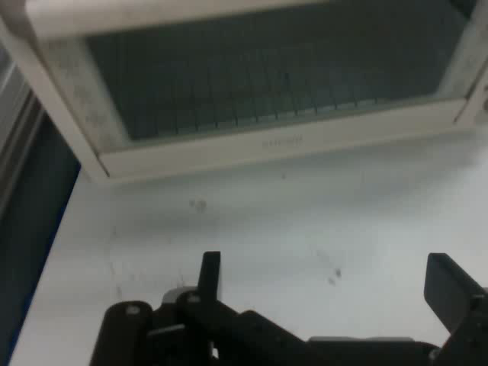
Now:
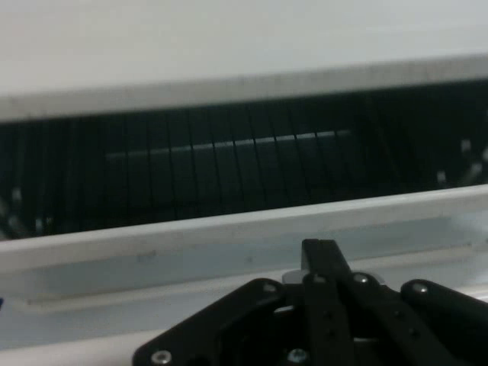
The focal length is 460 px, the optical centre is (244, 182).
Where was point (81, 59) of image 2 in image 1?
out of view
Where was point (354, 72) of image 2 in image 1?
out of view
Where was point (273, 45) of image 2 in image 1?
out of view
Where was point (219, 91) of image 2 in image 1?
out of view
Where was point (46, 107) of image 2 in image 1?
out of view
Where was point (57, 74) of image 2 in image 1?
out of view
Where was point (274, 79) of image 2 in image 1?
out of view
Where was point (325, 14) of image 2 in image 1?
out of view
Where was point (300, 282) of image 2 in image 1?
on the gripper
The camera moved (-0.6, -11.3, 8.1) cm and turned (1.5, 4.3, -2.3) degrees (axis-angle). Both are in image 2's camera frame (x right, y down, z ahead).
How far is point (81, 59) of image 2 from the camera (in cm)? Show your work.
Same point in image 1: out of view, so can't triangulate
Depth by eye ≈ 21.0 cm
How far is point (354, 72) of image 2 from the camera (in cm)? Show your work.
Same point in image 1: out of view, so can't triangulate
Depth by eye ≈ 21.7 cm
